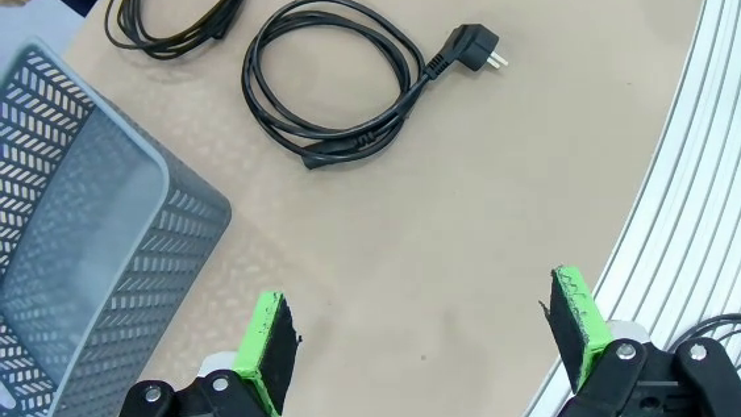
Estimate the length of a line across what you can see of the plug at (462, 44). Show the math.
Real span ≈ 3.4 cm
Edge pixels: (459, 26), (466, 65)
Span in the image = √((466 − 459)² + (65 − 26)²) = 40 px
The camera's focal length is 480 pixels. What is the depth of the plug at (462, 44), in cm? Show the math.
Distance = focal length × real span / span in the image = 480 × 3.4 / 40 = 40.8 cm
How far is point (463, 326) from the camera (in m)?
0.361
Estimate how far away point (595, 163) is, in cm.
39.3
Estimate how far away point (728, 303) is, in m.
0.495
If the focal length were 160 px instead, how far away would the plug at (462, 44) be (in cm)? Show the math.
Distance = focal length × real span / span in the image = 160 × 3.4 / 40 = 13.6 cm
